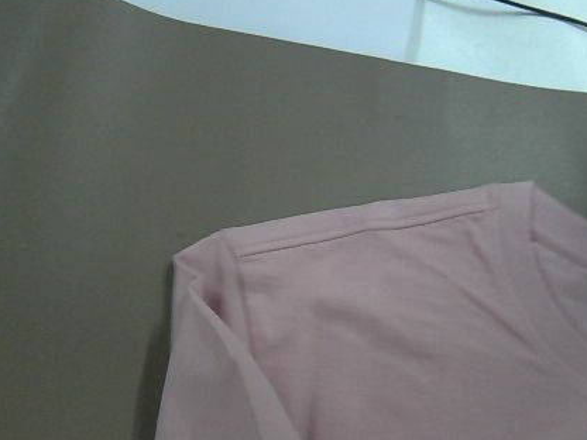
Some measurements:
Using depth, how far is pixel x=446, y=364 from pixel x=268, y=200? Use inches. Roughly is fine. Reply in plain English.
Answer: I get 4 in.
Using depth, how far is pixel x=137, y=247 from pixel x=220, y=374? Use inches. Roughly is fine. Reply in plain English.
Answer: I get 3 in.
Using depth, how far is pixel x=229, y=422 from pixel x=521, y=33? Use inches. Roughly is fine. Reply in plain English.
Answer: I get 16 in.
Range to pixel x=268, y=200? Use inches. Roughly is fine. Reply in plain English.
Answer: It's about 12 in away.
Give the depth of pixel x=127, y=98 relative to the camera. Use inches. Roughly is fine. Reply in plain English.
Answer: It's 13 in away.
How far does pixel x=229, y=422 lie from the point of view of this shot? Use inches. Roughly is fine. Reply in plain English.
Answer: Pixel x=229, y=422 sits about 9 in away.
